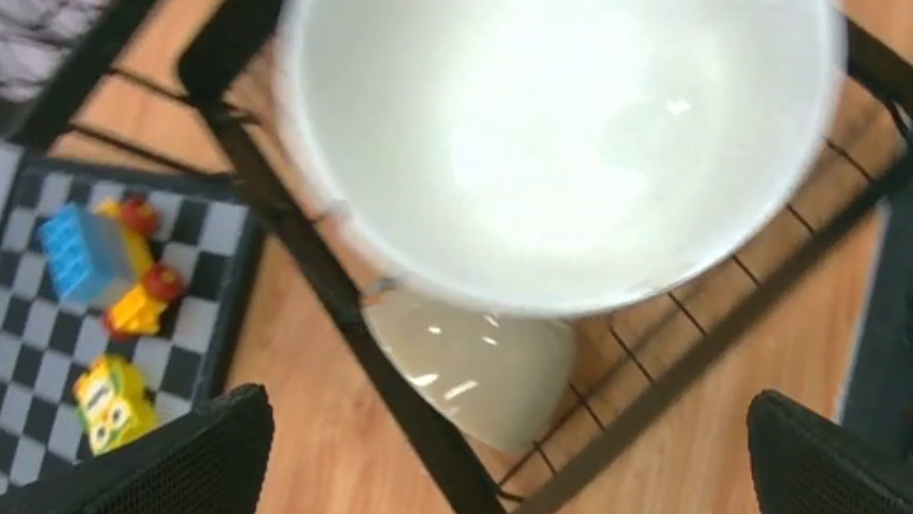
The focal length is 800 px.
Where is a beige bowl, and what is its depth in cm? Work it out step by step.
Location: (481, 360)
Edge pixels: (389, 357), (563, 393)
Apparent span = sqrt((563 - 389)^2 + (393 - 357)^2) = 178 px
Real span: about 8.4 cm
Depth = focal length * real span / apparent span = 800 * 8.4 / 178 = 37.8 cm
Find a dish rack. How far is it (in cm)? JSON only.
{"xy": [650, 346], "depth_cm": 41.5}
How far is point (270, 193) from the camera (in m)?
0.52
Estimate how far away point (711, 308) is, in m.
0.40
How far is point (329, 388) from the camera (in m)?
0.53
